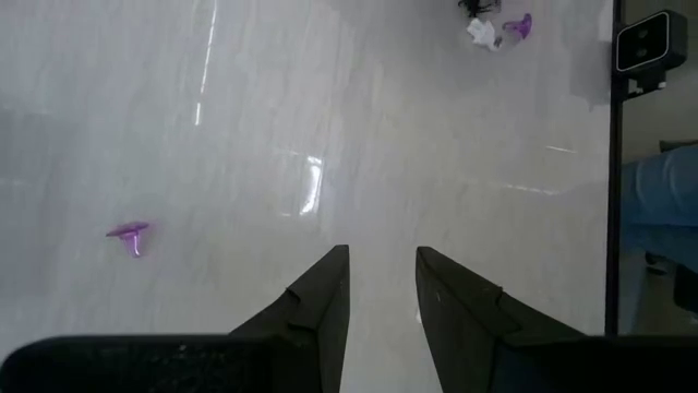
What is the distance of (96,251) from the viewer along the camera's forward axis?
226 millimetres

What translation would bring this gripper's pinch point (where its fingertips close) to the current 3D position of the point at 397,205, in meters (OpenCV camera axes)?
(0.026, -0.015, 0.174)

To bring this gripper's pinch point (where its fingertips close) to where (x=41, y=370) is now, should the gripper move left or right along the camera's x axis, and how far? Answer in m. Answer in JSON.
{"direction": "left", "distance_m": 0.042}

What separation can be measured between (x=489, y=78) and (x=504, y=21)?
2.27 inches

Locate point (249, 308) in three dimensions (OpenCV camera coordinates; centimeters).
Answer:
(-7.3, 7.7, 25.0)

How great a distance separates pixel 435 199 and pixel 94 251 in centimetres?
24.7

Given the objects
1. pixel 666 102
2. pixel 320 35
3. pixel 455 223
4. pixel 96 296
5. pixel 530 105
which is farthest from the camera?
pixel 666 102

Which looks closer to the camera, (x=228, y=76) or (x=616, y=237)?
(x=228, y=76)

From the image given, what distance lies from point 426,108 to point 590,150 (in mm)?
178

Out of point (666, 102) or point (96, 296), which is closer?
point (96, 296)

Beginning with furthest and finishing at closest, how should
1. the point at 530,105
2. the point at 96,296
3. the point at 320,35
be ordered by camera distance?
the point at 530,105 > the point at 320,35 > the point at 96,296

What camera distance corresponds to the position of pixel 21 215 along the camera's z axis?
0.217m

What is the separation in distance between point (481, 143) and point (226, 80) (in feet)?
0.701

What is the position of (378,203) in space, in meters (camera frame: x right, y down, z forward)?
(0.021, 0.003, 0.280)

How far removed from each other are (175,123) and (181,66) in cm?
4.1

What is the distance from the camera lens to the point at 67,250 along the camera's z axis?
22.2 centimetres

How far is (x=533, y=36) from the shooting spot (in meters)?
0.329

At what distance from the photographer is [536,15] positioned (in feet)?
1.085

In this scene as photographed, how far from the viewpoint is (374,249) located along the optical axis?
0.277 meters

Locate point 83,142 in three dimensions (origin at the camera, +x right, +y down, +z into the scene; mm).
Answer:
(-175, -38, 227)

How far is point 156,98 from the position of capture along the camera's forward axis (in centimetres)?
24.0

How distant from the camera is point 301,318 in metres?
0.063

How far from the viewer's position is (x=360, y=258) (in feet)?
0.897

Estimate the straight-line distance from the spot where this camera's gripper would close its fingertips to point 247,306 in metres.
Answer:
0.173

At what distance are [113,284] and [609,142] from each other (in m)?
0.443

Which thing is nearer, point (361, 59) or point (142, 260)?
point (142, 260)

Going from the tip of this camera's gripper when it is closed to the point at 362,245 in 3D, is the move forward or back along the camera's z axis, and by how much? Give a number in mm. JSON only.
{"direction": "forward", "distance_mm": 165}
